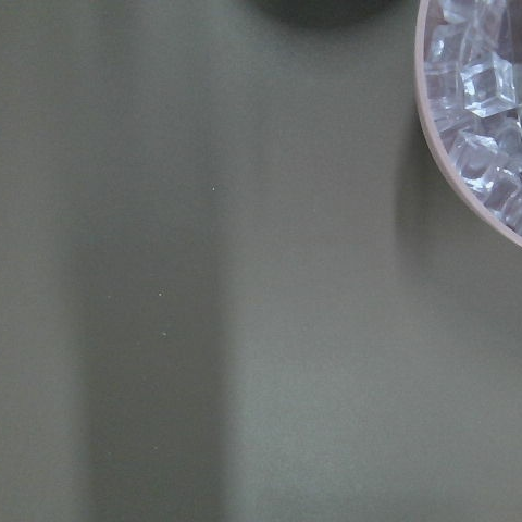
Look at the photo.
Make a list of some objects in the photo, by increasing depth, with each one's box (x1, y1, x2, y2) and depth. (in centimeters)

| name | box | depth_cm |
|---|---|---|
| clear plastic ice cube | [449, 132, 508, 179] | 25.5 |
| clear plastic ice cube | [432, 103, 480, 150] | 25.7 |
| clear plastic ice cube | [424, 62, 461, 108] | 25.8 |
| clear plastic ice cube | [427, 23, 468, 63] | 25.9 |
| clear plastic ice cube | [460, 52, 515, 117] | 26.0 |
| clear plastic ice cube | [472, 0, 510, 51] | 26.5 |

